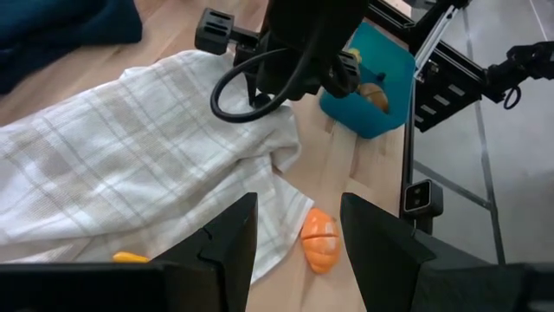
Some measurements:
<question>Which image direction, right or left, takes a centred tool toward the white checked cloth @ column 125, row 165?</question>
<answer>left</answer>
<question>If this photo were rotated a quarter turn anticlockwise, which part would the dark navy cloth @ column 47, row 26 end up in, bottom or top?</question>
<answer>bottom</answer>
